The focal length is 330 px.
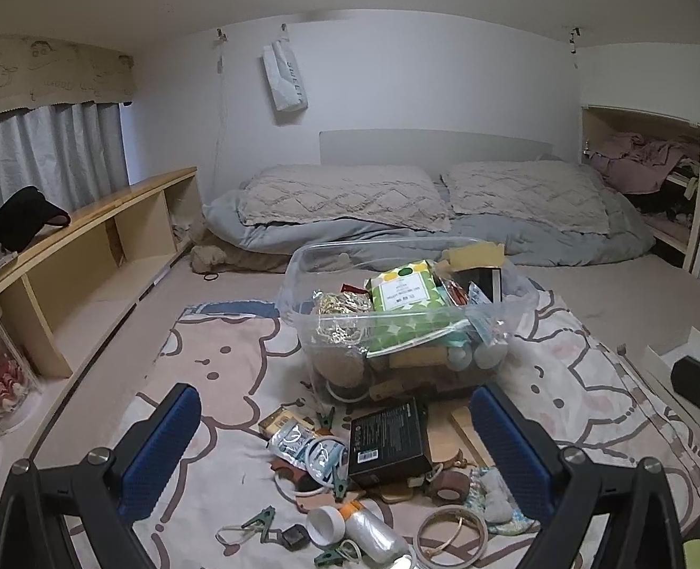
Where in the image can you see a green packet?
[403,289]

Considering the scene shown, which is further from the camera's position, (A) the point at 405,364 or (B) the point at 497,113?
(B) the point at 497,113

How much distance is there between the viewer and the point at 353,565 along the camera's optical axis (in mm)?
251

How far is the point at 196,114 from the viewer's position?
1071 millimetres

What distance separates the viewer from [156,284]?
86.3cm

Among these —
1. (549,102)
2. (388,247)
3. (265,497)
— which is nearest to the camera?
(265,497)

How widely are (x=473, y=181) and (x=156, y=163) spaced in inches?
49.62

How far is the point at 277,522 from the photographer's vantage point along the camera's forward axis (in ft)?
0.995

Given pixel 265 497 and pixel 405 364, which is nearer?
pixel 265 497

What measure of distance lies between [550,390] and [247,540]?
1.725ft

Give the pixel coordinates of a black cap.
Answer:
[24,217]

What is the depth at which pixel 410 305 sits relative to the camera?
0.449 metres

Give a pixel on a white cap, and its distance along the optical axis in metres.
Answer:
(325, 526), 0.282 metres

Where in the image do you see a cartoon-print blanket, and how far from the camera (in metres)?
(209,365), 0.564 metres

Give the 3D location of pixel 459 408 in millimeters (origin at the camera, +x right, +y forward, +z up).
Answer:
(171, 456, -189)

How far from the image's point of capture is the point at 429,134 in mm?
1187

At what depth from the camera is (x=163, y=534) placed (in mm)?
254

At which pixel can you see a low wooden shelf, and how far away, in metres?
(88, 243), 0.777 metres

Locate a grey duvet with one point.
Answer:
(389, 233)

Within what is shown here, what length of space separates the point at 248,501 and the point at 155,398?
25.0cm

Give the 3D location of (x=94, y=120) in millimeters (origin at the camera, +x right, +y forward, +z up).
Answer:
(-872, 758, 583)

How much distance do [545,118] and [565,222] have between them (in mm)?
600

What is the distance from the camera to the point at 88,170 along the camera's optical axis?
77.3 centimetres
